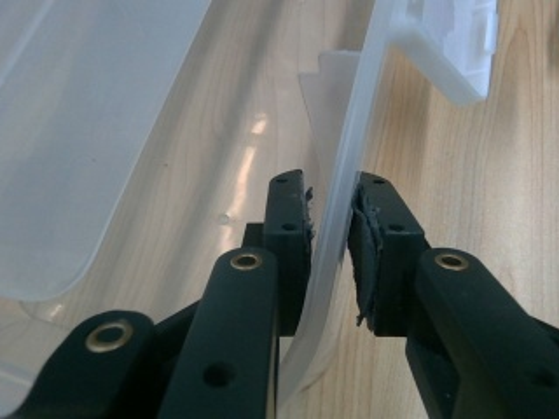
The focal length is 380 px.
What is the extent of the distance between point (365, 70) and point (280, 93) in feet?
0.462

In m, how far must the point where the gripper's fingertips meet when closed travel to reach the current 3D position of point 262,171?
0.100

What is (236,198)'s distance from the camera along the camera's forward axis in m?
0.202

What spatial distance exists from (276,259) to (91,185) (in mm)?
181

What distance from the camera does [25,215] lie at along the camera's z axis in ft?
0.753

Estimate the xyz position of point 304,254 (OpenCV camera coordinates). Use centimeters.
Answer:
(0.6, 1.0, 8.4)

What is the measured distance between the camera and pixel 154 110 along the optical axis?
23.8 cm

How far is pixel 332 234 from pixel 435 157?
4.81 inches

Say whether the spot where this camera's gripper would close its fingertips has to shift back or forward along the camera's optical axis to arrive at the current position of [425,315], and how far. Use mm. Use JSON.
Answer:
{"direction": "back", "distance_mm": 39}

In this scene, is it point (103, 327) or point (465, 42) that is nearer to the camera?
point (103, 327)

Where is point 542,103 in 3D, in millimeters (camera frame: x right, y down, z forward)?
(134, -54, 185)

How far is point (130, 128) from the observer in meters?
0.237

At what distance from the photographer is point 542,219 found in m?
0.164

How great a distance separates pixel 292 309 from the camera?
0.084 m

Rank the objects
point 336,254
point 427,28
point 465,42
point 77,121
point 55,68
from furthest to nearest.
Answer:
point 55,68, point 77,121, point 465,42, point 427,28, point 336,254

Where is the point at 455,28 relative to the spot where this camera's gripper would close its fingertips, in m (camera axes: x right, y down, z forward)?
(0.049, -0.069, 0.025)

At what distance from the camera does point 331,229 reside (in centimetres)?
8.9

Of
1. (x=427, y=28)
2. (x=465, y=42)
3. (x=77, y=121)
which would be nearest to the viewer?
(x=427, y=28)

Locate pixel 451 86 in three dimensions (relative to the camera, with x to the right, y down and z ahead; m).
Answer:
(0.061, -0.044, 0.131)

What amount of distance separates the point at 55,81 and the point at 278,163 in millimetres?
176

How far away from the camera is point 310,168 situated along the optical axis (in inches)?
7.87

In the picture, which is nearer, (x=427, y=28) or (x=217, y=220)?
(x=427, y=28)

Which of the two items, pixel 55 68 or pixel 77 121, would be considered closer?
pixel 77 121

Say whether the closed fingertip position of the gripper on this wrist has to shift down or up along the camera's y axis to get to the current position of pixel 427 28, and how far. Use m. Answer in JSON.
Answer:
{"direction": "up", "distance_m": 0.057}

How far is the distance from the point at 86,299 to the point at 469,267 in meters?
0.189

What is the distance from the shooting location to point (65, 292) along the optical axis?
0.203m

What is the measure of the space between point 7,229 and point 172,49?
0.150 m
